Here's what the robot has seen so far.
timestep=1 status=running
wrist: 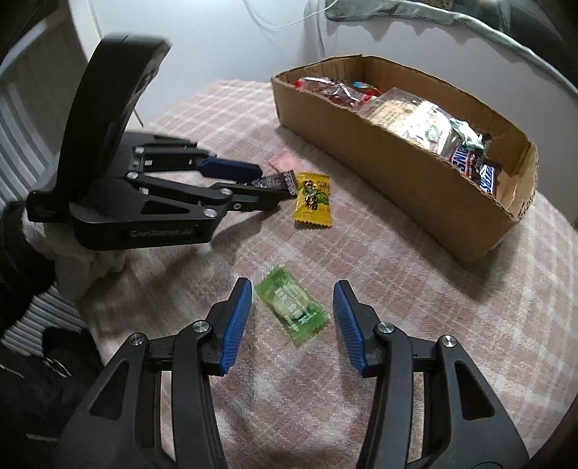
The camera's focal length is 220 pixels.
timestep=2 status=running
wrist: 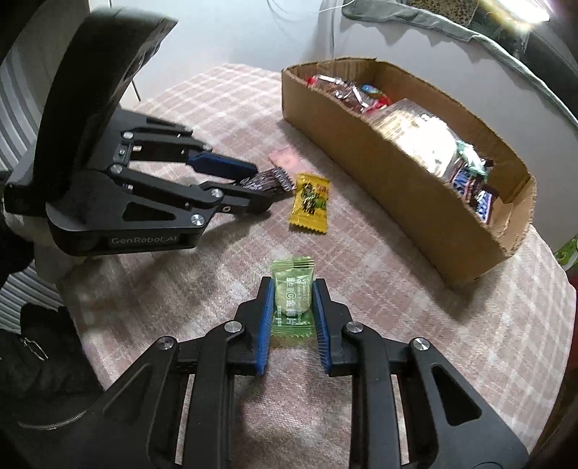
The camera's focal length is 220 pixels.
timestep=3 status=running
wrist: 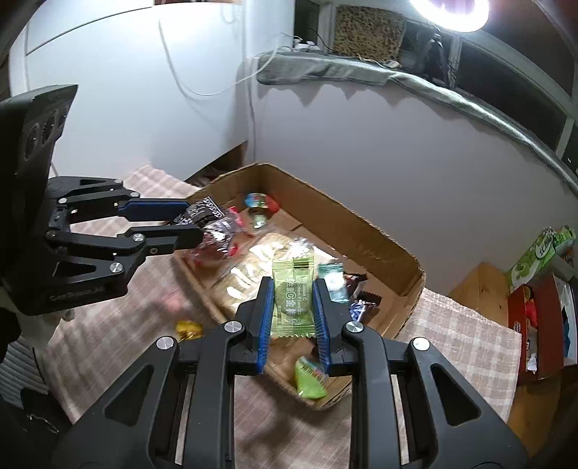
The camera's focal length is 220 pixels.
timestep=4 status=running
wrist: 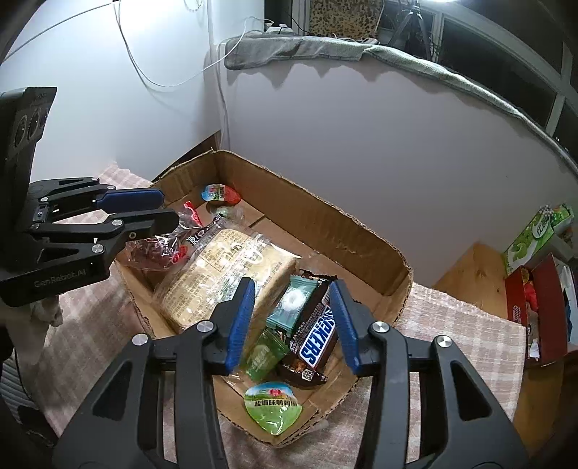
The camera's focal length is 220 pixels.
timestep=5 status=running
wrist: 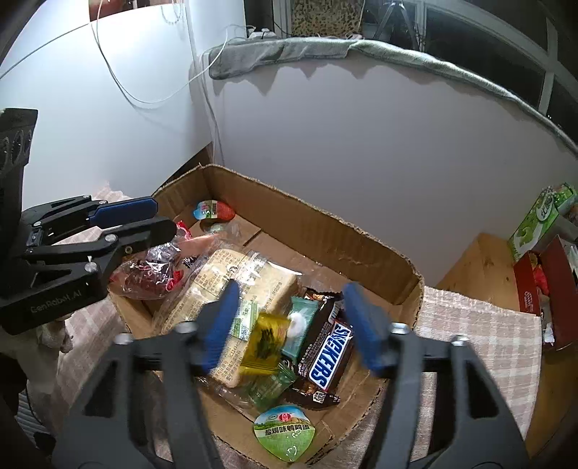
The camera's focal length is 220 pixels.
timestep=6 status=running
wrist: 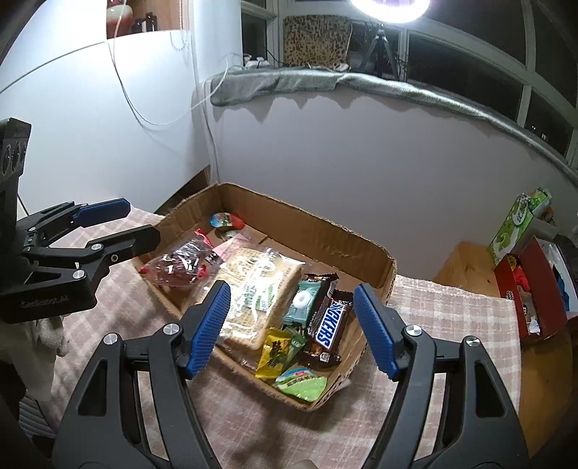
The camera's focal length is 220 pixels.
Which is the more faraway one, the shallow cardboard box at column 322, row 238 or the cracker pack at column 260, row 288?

The shallow cardboard box

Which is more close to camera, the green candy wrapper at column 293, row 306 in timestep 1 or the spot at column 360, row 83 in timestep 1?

The green candy wrapper at column 293, row 306 in timestep 1

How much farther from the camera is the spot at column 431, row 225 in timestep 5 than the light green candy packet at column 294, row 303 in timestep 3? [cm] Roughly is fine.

50 cm

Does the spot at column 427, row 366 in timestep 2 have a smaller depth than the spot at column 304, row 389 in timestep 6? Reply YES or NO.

YES

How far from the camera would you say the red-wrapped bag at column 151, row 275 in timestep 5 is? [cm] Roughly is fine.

16 cm

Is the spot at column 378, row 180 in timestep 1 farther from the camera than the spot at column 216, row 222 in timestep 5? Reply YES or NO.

NO

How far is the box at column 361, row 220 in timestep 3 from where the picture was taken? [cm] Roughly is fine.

23 cm

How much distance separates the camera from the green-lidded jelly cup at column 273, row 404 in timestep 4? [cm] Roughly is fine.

11 cm

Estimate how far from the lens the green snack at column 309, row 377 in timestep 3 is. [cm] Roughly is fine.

15 cm

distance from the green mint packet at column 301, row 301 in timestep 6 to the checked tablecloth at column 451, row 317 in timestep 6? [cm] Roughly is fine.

19 cm

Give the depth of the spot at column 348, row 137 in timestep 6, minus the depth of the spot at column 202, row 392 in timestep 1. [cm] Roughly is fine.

52 cm

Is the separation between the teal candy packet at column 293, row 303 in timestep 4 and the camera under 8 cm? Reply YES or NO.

NO

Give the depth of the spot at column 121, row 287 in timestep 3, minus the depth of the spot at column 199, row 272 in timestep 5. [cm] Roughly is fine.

-8 cm

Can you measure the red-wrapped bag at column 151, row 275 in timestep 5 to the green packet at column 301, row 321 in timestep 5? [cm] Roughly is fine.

13 cm

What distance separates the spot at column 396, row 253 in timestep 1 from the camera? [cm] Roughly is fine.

14 cm

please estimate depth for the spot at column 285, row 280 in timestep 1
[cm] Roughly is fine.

14 cm

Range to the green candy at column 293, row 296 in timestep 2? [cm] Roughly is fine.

12 cm

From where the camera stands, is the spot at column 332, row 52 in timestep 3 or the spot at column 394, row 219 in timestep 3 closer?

The spot at column 394, row 219 in timestep 3

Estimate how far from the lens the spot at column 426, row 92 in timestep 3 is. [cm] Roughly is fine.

39 cm

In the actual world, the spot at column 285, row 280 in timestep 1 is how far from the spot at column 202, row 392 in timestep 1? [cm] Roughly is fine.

10 cm

